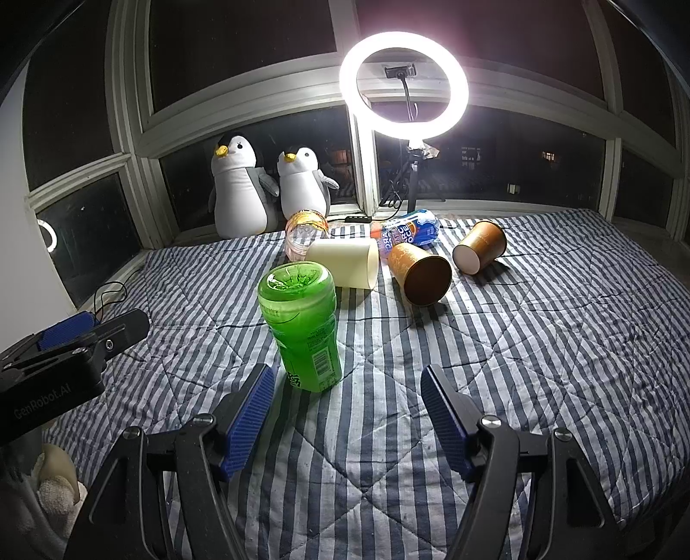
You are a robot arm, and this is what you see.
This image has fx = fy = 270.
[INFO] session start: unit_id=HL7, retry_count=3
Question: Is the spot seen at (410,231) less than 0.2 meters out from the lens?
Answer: No

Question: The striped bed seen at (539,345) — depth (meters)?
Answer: 0.260

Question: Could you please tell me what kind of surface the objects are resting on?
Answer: A striped, quilted fabric cover

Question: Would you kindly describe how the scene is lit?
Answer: A bright ring light shines at the back of the scene, while it is dark outside the windows.

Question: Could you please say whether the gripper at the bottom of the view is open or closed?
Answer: It is open

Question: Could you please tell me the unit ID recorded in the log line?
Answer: HL7

